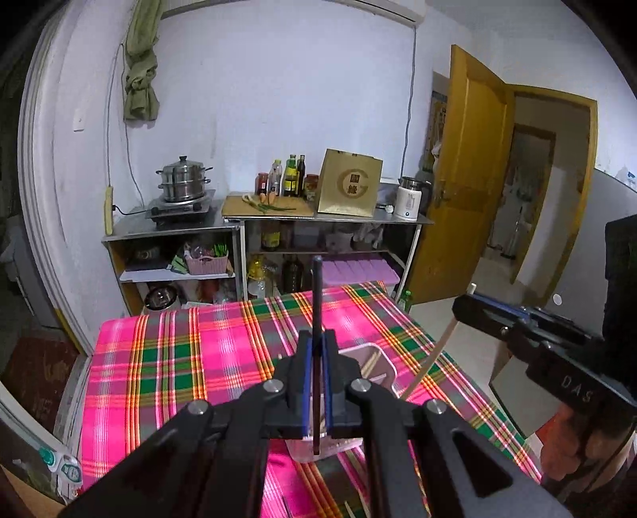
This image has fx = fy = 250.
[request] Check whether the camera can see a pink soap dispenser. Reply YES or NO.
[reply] NO
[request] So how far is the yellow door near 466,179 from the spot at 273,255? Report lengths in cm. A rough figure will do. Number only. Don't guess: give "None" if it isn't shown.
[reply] 144
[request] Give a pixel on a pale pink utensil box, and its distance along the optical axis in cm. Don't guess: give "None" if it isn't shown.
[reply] 382,363, 32 centimetres
